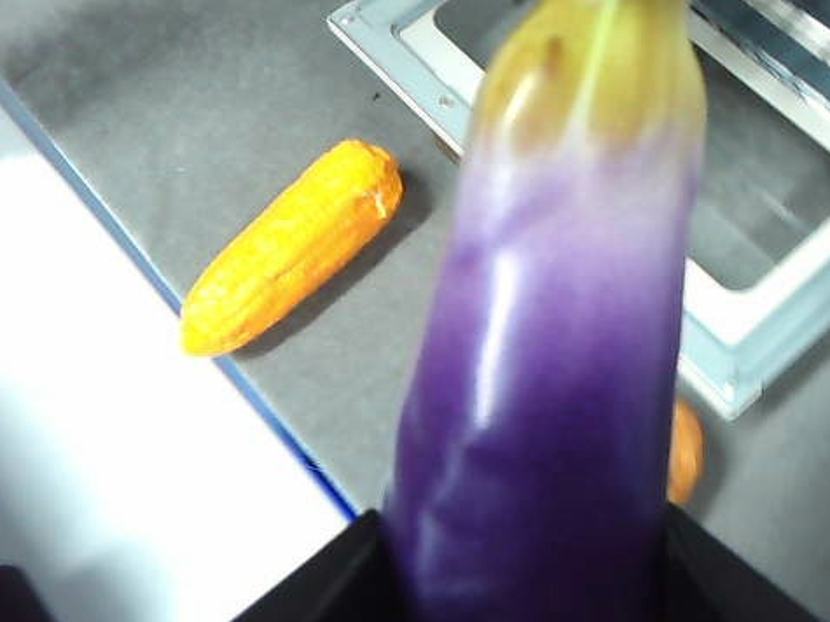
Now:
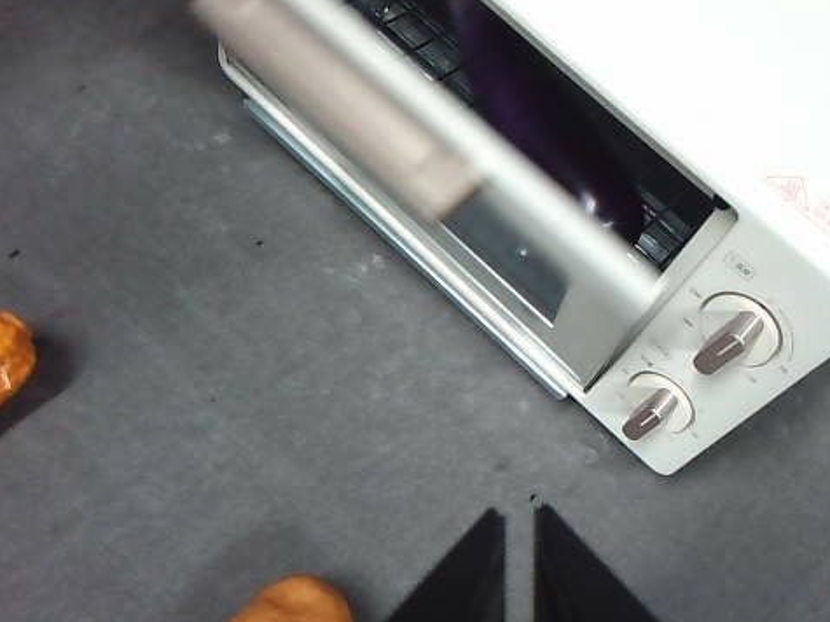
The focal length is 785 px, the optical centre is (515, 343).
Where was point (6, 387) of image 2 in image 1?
[381, 214]
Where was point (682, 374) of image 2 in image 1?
out of view
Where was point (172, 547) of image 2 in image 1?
hidden
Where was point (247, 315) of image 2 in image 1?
hidden
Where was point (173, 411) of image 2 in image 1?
hidden
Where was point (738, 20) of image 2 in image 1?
out of view
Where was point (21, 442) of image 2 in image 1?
[398, 266]
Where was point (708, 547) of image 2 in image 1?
out of view
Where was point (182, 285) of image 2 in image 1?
hidden
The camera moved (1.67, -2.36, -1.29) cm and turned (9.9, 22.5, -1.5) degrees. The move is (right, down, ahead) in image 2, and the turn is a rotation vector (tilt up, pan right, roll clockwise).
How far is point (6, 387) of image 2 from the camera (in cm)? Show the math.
Same point in image 1: (381, 214)
Lens distortion: small
With the camera's turn undone = (381, 214) rotated by (-9.9, -22.5, 1.5) degrees = (28, 335)
Disparity in y = 335 - 387 = -52 px
Pixels from centre = 335 - 343 = -8 px
Depth = (focal length × move down - pixels from centre × move ahead) / disparity = (785 × (-2.36) - (-8) × (-1.29)) / (-52) = (-1852.6 - 10.32) / (-52) = -1862.92 / (-52) = 35.8 cm
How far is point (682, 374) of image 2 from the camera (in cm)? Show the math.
Same point in image 1: out of view, so can't triangulate
Depth ≈ 37.5 cm
